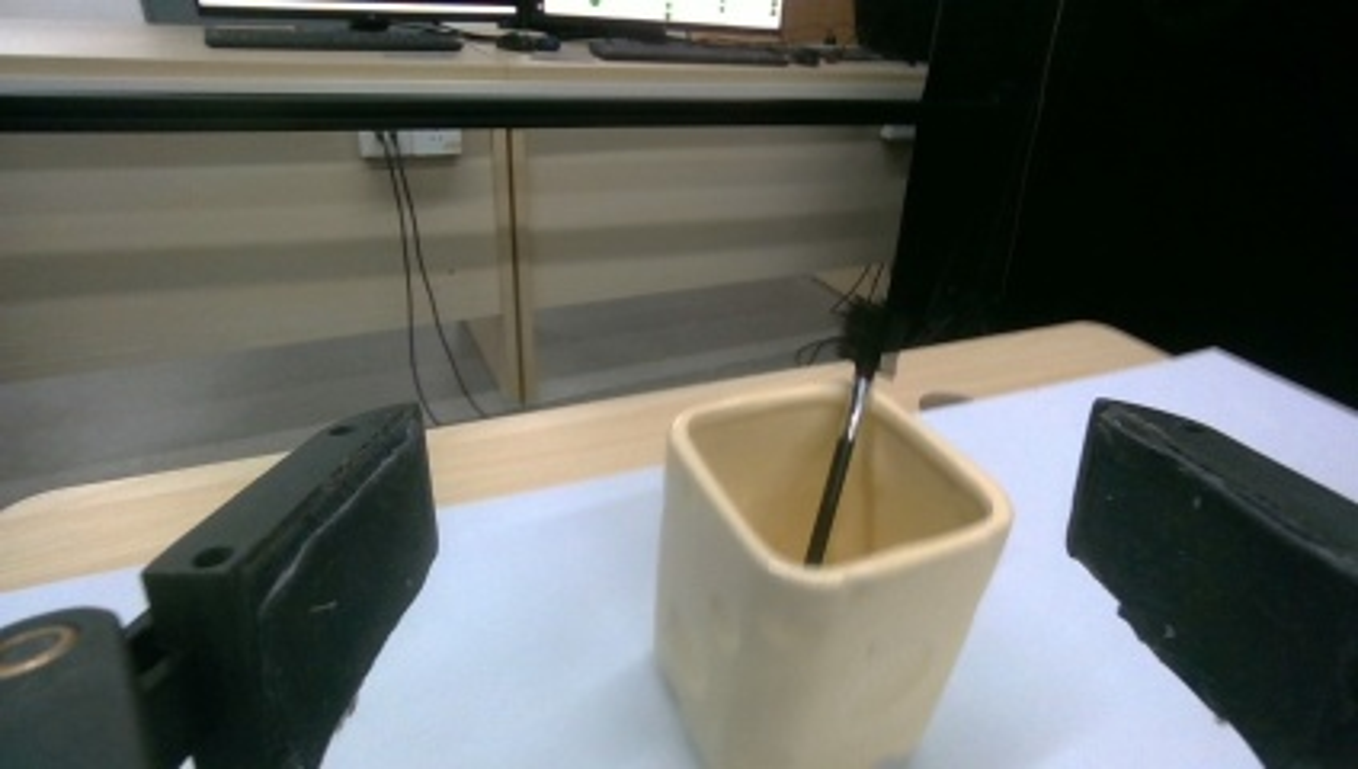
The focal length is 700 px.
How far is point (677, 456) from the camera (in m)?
0.203
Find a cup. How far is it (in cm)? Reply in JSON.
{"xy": [831, 591], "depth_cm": 16.4}
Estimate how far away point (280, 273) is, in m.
1.224
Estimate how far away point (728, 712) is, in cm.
20.4
